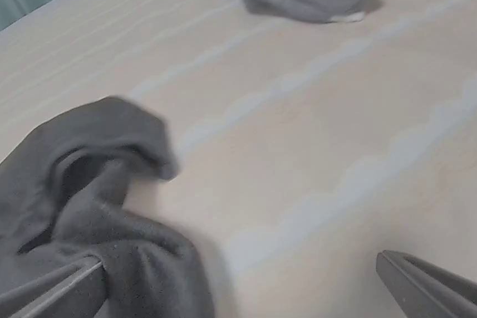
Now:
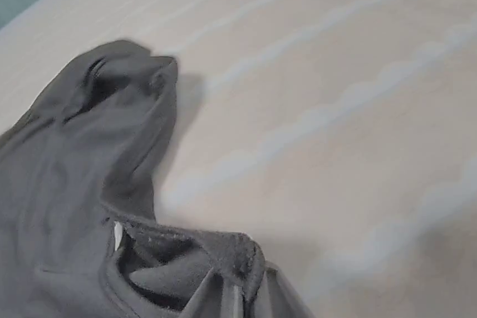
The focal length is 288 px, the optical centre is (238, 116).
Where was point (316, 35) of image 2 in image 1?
[470, 118]
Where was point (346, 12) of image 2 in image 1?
out of view
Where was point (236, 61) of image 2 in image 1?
[353, 163]
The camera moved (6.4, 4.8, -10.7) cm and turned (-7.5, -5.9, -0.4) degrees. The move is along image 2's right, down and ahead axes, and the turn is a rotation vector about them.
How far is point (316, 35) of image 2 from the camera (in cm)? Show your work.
Same point in image 1: (470, 118)
Lens distortion: too large to triangulate
Depth by eye ≈ 20.9 cm
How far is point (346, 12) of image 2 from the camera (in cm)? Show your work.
Same point in image 1: out of view, so can't triangulate
Depth by eye ≈ 21.4 cm
